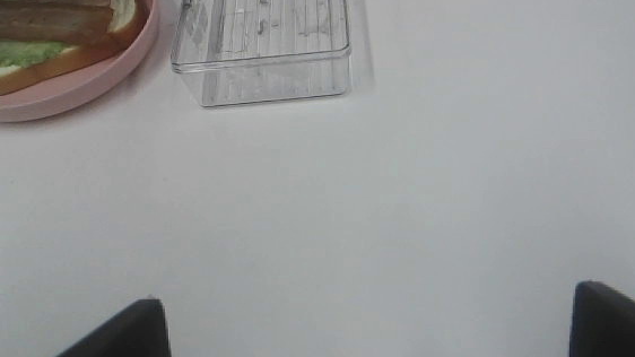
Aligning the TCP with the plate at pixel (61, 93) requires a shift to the left.
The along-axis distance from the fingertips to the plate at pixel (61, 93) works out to 33 centimeters.
